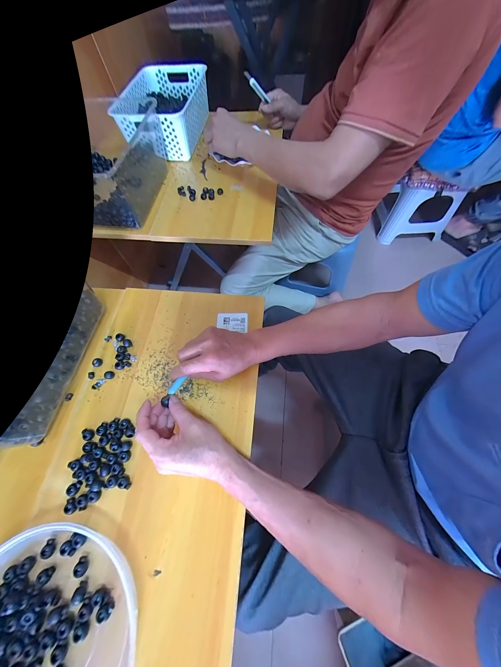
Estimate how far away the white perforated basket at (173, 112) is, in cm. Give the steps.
Edge pixels: (108, 111), (209, 111)
Physical size: about 29.2 cm
Size in the image = 209 - 108 = 101 px
Focal length: about 230 px
Distance from the camera = focal length * physical size / size in the image = 230 * 29.2 / 101 = 66.5 cm
